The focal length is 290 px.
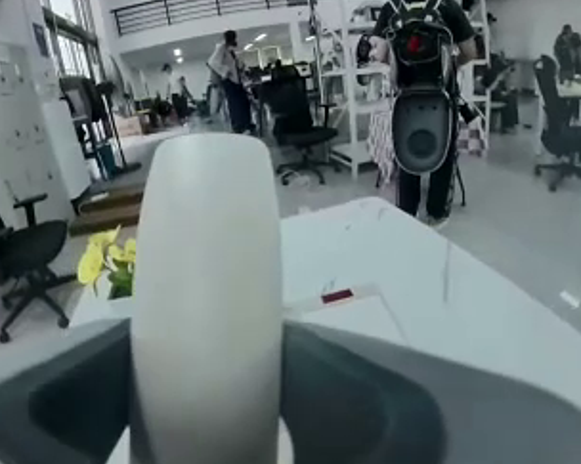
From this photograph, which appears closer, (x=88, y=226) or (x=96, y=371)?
(x=96, y=371)

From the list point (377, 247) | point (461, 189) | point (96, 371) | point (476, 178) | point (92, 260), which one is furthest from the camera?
point (476, 178)

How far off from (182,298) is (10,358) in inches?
1.98

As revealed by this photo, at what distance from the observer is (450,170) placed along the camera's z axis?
1666mm

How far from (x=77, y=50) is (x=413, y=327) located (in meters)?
5.173

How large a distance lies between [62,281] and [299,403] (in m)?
2.071

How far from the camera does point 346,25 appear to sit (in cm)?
222.5

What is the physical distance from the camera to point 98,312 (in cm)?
43.2

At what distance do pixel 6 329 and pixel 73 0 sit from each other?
481.1 centimetres

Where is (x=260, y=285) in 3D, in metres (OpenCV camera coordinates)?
(-0.009, 0.018, 0.095)

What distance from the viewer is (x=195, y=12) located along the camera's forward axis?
3210mm

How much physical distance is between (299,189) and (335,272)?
7.293 feet

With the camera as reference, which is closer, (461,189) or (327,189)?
(461,189)

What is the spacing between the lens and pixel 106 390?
7.1cm

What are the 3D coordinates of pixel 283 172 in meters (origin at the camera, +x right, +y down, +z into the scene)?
(-0.059, -0.616, 3.007)

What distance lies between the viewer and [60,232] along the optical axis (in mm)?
1361

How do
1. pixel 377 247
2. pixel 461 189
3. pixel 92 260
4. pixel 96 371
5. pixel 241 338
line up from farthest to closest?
pixel 461 189
pixel 377 247
pixel 92 260
pixel 241 338
pixel 96 371

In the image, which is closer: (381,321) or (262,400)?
(262,400)

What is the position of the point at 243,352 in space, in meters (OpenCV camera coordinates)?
(-0.013, 0.038, 0.088)

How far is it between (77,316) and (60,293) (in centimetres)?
160.9

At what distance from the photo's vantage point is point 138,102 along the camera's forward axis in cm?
369.5

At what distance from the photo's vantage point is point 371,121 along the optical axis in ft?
7.731

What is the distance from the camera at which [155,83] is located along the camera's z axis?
3629 millimetres
